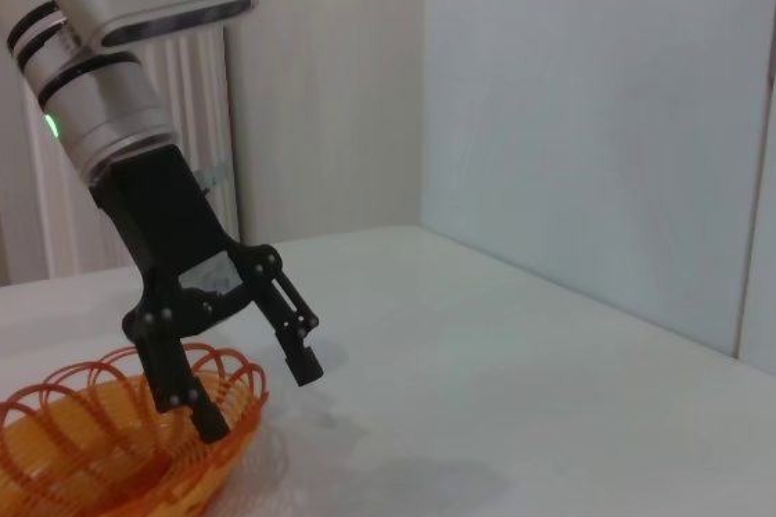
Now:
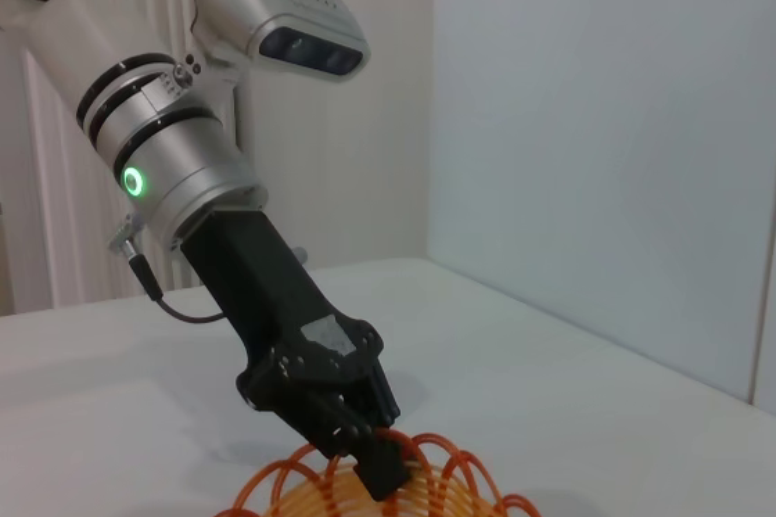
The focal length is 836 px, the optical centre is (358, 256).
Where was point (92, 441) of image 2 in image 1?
hidden
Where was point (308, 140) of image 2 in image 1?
[300, 113]
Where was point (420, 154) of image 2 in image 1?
[412, 123]
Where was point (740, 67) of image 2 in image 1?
[723, 26]
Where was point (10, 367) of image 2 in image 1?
[10, 334]
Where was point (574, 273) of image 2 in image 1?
[563, 236]
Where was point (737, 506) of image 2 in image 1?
[719, 451]
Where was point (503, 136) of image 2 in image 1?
[493, 102]
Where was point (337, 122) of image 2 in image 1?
[329, 94]
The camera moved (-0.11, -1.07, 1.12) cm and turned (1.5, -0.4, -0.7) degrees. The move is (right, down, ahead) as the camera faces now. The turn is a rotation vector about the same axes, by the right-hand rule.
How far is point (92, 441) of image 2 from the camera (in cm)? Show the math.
Same point in image 1: hidden, so can't triangulate
Depth: about 50.3 cm
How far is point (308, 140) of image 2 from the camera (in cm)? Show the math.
Same point in image 1: (300, 113)
Lens distortion: small
With the camera's turn undone = (300, 113) rotated by (-1.5, 0.4, 0.7) degrees = (308, 135)
Shift in y = 135 - 140 = -5 px, too small to triangulate
Depth: about 125.3 cm
